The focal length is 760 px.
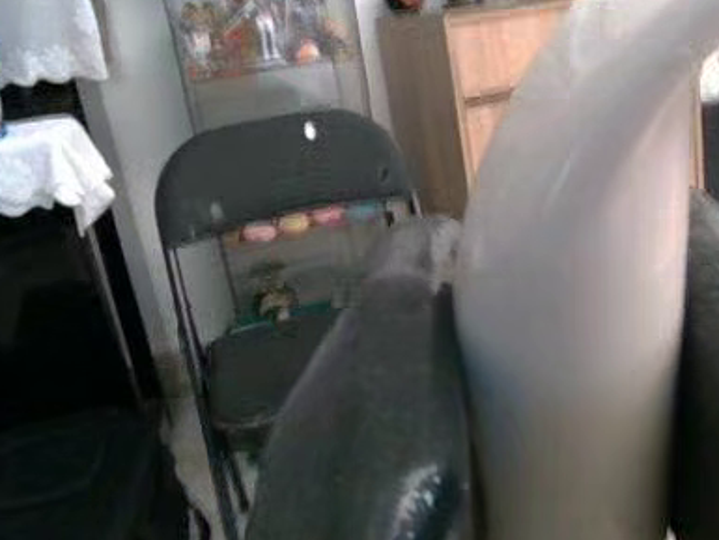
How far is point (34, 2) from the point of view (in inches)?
52.82

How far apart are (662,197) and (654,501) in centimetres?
3.2

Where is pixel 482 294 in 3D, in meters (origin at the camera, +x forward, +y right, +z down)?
(0.063, 0.010, 0.002)

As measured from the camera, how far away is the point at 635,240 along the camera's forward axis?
58mm

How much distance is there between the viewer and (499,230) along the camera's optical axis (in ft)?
0.197

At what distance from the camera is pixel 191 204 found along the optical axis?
1194mm

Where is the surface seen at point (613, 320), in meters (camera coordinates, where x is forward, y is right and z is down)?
(0.060, 0.021, 0.004)

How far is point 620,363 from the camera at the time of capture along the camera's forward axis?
0.062m

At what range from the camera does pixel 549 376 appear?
0.207 ft

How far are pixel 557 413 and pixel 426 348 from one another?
0.013m

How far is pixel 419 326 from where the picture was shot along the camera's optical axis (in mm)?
69

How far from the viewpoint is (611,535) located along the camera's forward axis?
7.1cm

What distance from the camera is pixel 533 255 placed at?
0.194ft

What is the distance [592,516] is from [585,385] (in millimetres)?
15

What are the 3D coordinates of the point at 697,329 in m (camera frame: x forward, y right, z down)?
(0.066, 0.031, 0.005)
